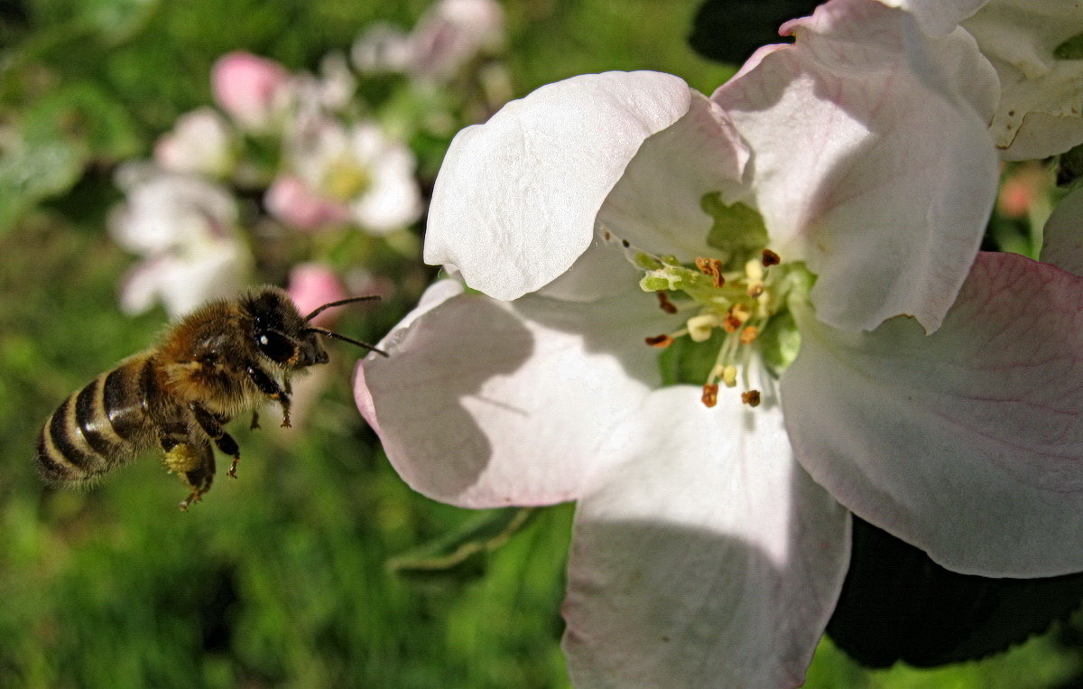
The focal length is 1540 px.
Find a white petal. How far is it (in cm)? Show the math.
Pixel: (508, 394)
Opposite edges: (374, 428), (675, 324)
Span in pixels = sqrt((675 - 374)^2 + (428 - 324)^2) = 318 px
Real span ≈ 1.4 cm
Depth = focal length * real span / span in pixels = 1540 * 1.4 / 318 = 6.8 cm
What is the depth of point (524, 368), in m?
0.067
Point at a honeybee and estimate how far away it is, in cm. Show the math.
Pixel: (186, 390)
Opposite edges: (40, 471), (368, 299)
Span in pixels = sqrt((368 - 40)^2 + (471 - 299)^2) = 370 px
Real span ≈ 1.8 cm
Depth = focal length * real span / span in pixels = 1540 * 1.8 / 370 = 7.5 cm
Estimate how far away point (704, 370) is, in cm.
7.0
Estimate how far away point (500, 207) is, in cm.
5.7
